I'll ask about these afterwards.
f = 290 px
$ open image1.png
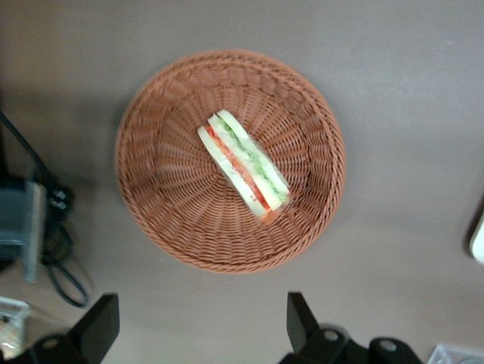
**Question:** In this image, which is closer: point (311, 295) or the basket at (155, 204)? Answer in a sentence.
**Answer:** The basket at (155, 204) is nearer the lens.

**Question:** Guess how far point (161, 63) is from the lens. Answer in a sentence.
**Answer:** The depth is 38.7 centimeters.

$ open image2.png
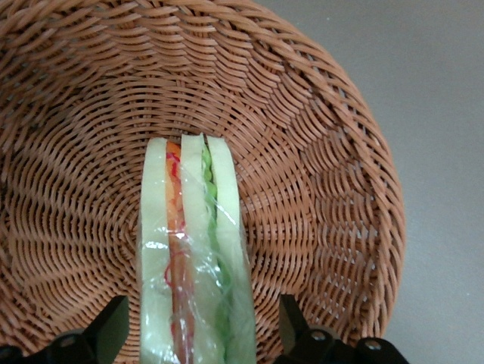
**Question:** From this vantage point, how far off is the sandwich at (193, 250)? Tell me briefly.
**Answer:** Around 13.3 centimeters.

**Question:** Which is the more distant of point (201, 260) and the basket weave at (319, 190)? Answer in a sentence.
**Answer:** The basket weave at (319, 190) is deeper.

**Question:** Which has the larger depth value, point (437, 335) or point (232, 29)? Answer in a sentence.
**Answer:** Point (437, 335) is deeper.

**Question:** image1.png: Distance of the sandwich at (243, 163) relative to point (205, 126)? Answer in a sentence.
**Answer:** It's about 8.2 centimeters.

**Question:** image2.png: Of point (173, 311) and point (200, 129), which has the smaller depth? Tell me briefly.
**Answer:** Point (173, 311).

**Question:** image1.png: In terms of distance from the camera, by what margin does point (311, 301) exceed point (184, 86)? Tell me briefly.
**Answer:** Something like 13.4 centimeters.

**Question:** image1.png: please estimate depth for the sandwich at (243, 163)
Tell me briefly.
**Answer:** Approximately 33.0 centimeters.

